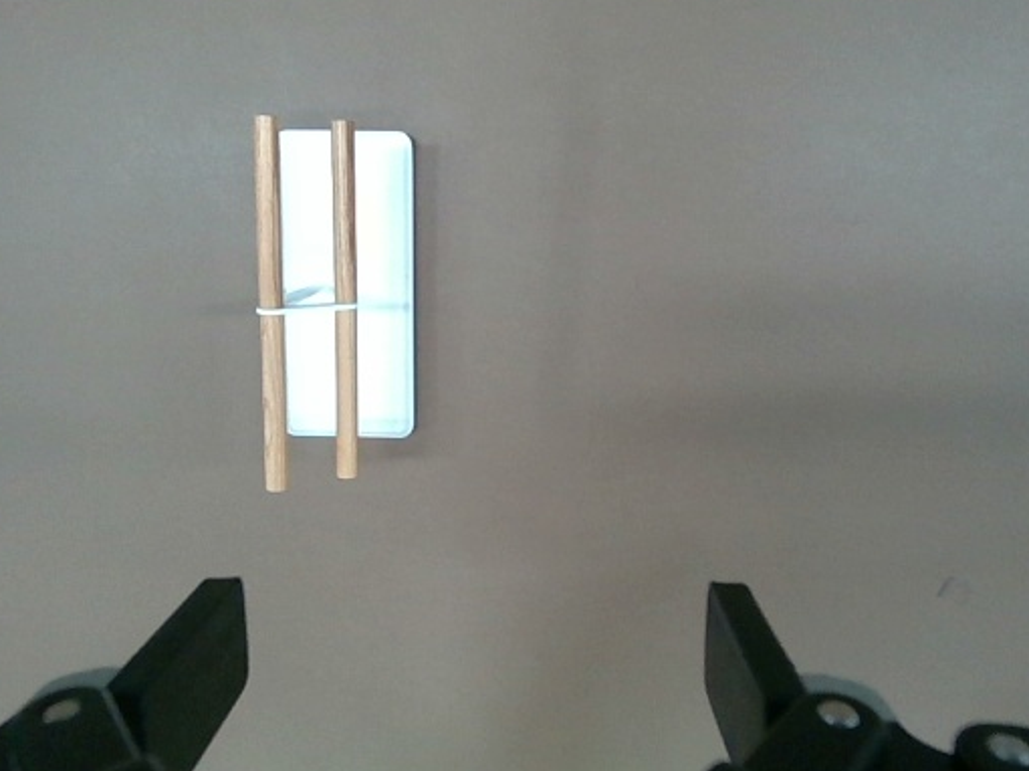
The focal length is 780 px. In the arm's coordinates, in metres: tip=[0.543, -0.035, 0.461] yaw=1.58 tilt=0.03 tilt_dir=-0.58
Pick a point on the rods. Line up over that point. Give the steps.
Rods: at (346, 305)
Going straight down, the gripper lands at: (521, 347)
Gap right in the picture: about -0.117 m
Gap up in the picture: about 0.042 m
Picture right, in the arm's axes = (cos(yaw), sin(yaw)) = (cos(1.58), sin(1.58)) = (-0.009, 1.000)
Picture up, in the arm's axes = (-sin(yaw), cos(yaw)) = (-1.000, -0.009)
Move = gap right * picture right + gap up * picture up = -0.117 * (-0.009, 1.000) + 0.042 * (-1.000, -0.009) = (-0.041, -0.117) m
Target = tip + move = (0.543, -0.035) + (-0.041, -0.117) = (0.502, -0.152) m
Length of the move = sqrt((-0.041)^2 + (-0.117)^2) = 0.124 m
Lined up before the move (within 0.02 m)? 0.124 >= 0.02, so no
